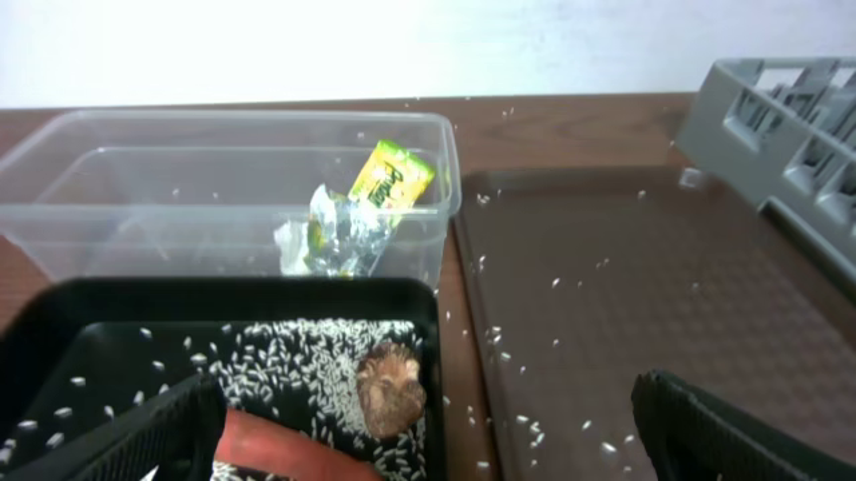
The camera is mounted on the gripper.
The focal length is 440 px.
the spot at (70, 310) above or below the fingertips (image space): Above.
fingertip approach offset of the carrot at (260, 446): 3.6 inches.
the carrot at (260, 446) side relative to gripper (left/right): Left.
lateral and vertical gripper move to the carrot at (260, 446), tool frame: 3.6 inches left and 5.2 inches down.
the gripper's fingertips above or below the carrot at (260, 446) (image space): Above.
